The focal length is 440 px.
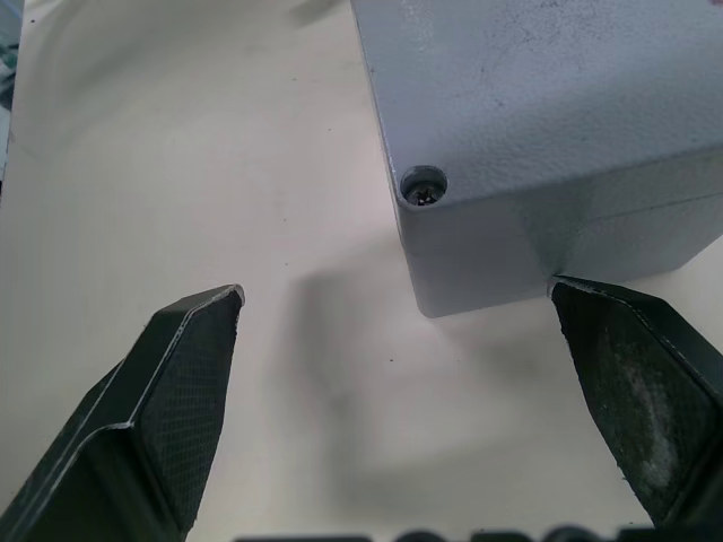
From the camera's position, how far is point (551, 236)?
88 mm

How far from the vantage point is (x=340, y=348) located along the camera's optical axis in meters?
0.140

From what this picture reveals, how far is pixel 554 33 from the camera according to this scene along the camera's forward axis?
0.082 meters

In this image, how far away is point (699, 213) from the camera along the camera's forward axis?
87mm

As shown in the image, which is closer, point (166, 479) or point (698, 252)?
point (166, 479)

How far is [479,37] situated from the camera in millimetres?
85

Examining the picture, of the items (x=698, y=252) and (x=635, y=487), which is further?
(x=698, y=252)

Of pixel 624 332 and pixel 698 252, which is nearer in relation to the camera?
pixel 624 332

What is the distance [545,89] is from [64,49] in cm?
28.9

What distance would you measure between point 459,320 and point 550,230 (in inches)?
2.14

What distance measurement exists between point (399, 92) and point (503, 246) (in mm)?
37

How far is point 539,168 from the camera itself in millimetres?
71

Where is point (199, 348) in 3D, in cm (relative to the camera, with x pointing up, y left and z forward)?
(-1.4, 2.7, 7.6)

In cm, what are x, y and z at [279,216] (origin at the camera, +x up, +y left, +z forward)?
(1.8, 3.0, 16.6)

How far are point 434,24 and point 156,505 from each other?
9.7cm

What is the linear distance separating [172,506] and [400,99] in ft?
0.254

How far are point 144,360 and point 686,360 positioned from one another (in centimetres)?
7.8

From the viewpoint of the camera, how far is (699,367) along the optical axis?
0.198 ft

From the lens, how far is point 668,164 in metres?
0.070

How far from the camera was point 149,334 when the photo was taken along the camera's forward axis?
72 mm

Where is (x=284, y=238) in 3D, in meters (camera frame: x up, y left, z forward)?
(0.010, 0.027, 0.161)
